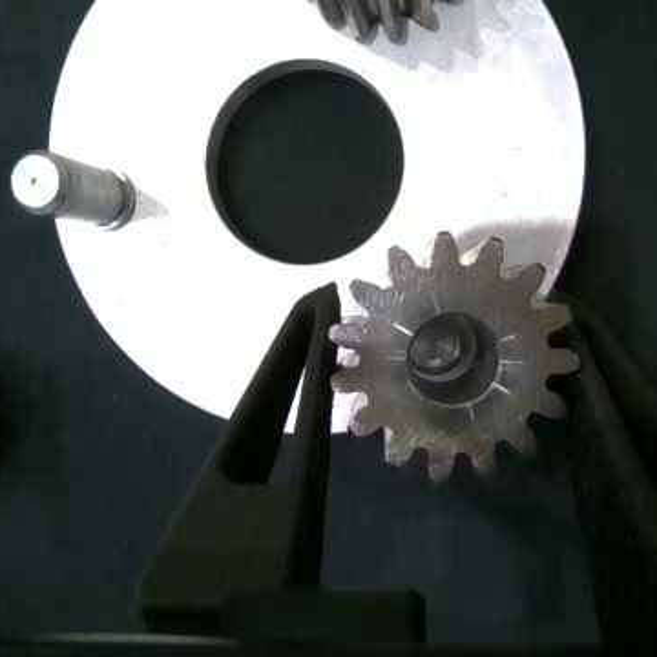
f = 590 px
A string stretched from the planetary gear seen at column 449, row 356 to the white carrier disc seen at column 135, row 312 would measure 95 mm.
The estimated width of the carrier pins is 13 mm.
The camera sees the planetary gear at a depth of 100 mm.
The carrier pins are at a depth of 128 mm.
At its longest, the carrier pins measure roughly 28 mm.
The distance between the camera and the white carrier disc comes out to 155 mm.
